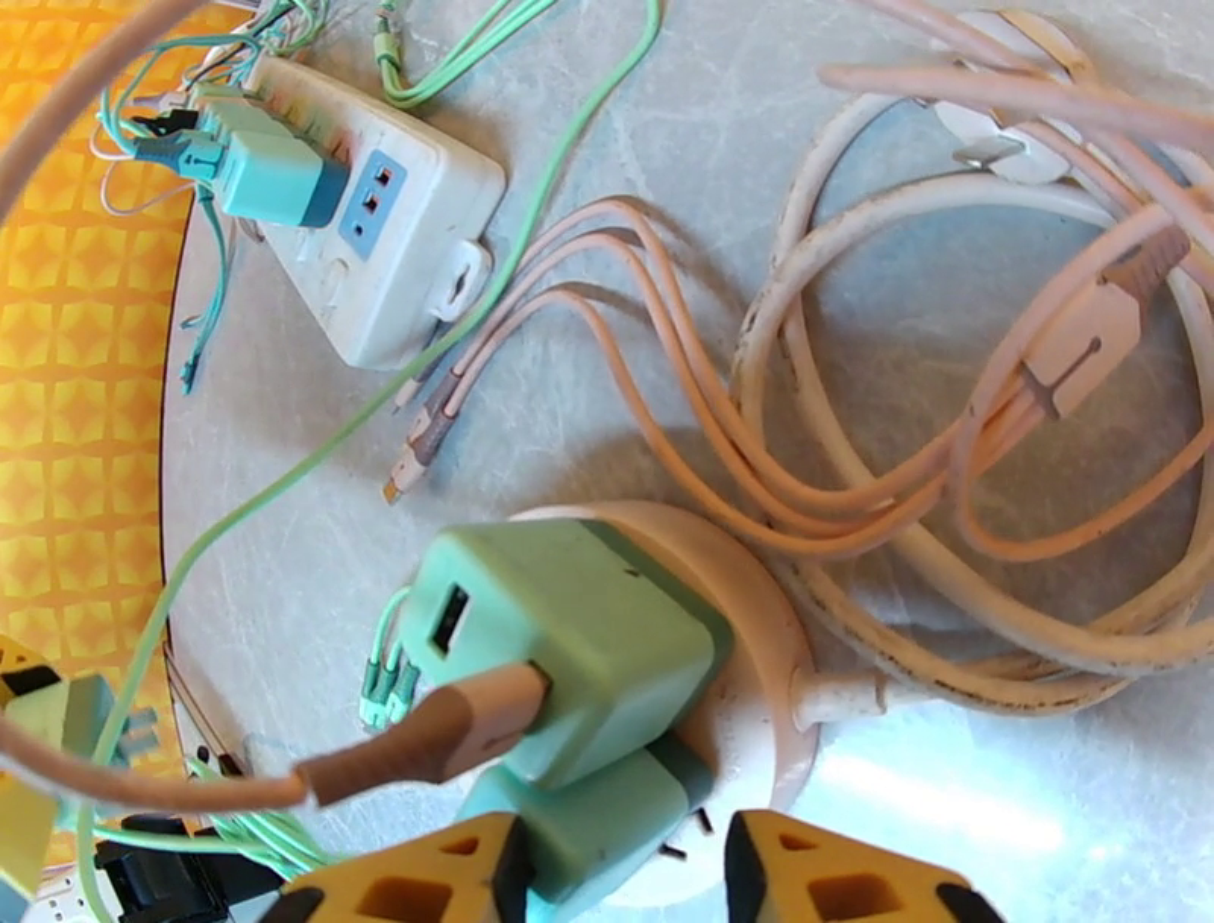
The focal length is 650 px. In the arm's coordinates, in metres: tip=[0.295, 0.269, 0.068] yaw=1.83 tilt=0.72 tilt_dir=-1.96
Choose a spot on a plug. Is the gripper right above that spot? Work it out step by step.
Plug: at (566, 597)
Spot straight below the gripper: (733, 741)
Error right in the image ≈ -0.013 m
Error up in the image ≈ 0.033 m
Image right, in the arm's axes = (cos(yaw), sin(yaw)) = (cos(1.83), sin(1.83)) = (-0.256, 0.967)
Image up, in the arm's axes = (-sin(yaw), cos(yaw)) = (-0.967, -0.256)
Move = error right × image right + error up × image up = -0.013 × (-0.256, 0.967) + 0.033 × (-0.967, -0.256) = (-0.029, -0.021) m
New position = tip + move = (0.295, 0.269) + (-0.029, -0.021) = (0.266, 0.248) m
Distance to move = √((-0.029)² + (-0.021)²) = 0.036 m
Lined up (within 0.02 m)? 0.036 ≥ 0.02, so no
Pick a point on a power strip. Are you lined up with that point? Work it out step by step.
Power strip: at (398, 264)
Spot straight below the gripper: (733, 741)
Error right in the image ≈ -0.114 m
Error up in the image ≈ 0.114 m
Image right, in the arm's axes = (cos(yaw), sin(yaw)) = (cos(1.83), sin(1.83)) = (-0.256, 0.967)
Image up, in the arm's axes = (-sin(yaw), cos(yaw)) = (-0.967, -0.256)
Move = error right × image right + error up × image up = -0.114 × (-0.256, 0.967) + 0.114 × (-0.967, -0.256) = (-0.081, -0.139) m
New position = tip + move = (0.295, 0.269) + (-0.081, -0.139) = (0.214, 0.130) m
Distance to move = √((-0.081)² + (-0.139)²) = 0.161 m
Lined up (within 0.02 m)? 0.161 ≥ 0.02, so no
